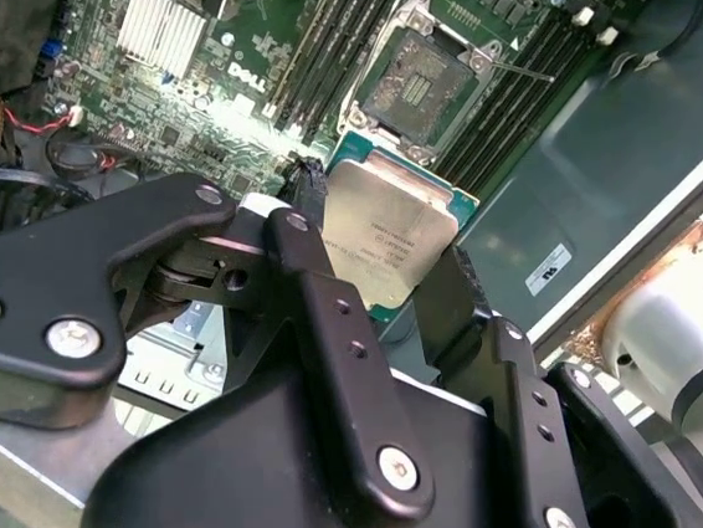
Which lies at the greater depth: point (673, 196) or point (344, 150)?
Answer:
Point (673, 196), it's more distant.
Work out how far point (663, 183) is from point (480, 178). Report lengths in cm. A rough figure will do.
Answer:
Approximately 14 cm.
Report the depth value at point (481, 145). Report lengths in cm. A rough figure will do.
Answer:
Somewhere near 35 cm.
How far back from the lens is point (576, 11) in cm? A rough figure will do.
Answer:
29 cm, roughly.
